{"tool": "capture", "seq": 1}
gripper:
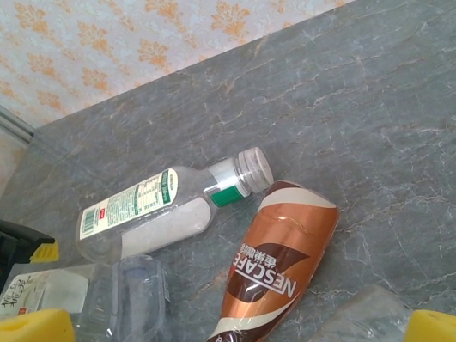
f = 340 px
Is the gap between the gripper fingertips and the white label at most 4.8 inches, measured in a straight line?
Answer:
nope
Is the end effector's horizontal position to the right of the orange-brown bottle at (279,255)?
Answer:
nope
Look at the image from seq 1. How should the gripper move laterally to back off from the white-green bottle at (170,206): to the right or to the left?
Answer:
right
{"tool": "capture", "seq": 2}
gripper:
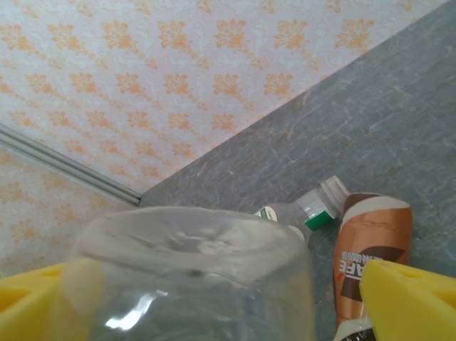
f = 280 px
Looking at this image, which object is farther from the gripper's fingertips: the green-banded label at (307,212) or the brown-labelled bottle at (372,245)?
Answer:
the green-banded label
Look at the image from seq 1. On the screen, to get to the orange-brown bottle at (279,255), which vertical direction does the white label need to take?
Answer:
down
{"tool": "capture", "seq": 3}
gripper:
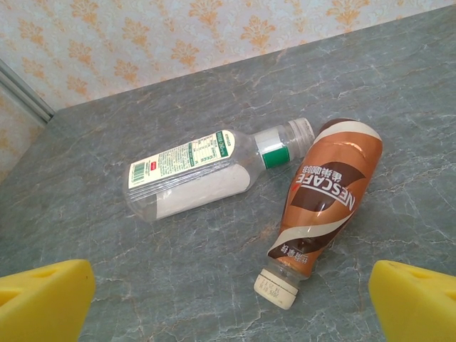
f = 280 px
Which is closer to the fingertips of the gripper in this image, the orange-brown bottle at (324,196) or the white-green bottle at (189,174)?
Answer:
the orange-brown bottle
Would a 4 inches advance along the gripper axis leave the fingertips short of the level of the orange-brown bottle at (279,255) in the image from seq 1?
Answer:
yep
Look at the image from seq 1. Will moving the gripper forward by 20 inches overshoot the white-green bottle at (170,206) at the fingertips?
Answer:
yep
